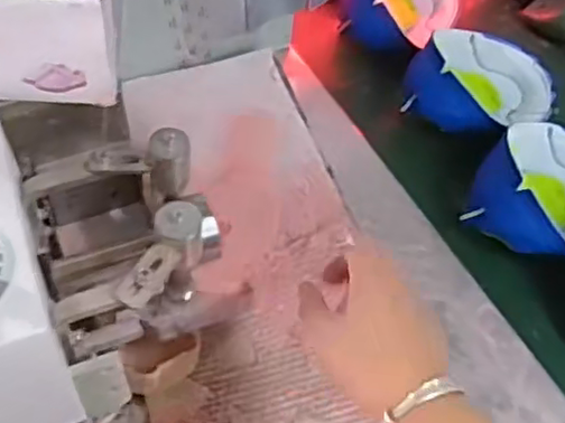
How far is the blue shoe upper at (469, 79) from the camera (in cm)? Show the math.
Endpoints: (403, 81), (552, 82)
Physical size ≈ 17.7 cm
Size in the image = sqrt((552 - 403)^2 + (82 - 81)^2) = 149 px
Focal length ≈ 700 px
Distance from the camera = focal length * physical size / size in the image = 700 * 17.7 / 149 = 83.2 cm
